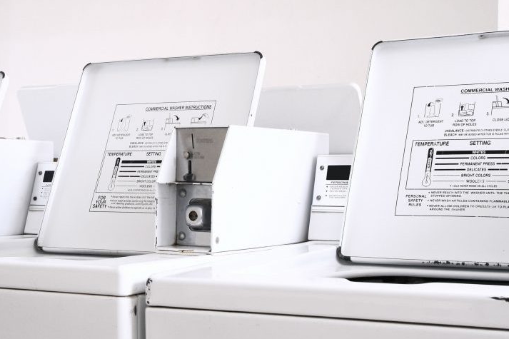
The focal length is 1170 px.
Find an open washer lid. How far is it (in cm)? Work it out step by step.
Location: (135, 143)
Edges: (41, 248), (247, 53)
Size in pixels = sqrt((247 - 41)**2 + (248 - 53)**2) = 284 px
Physical size ~ 51.0 cm
Distance from the camera = focal length * physical size / size in pixels = 1170 * 51.0 / 284 = 210.1 cm
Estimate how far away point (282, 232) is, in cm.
199.3
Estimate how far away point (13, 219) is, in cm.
225.8
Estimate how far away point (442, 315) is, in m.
1.450
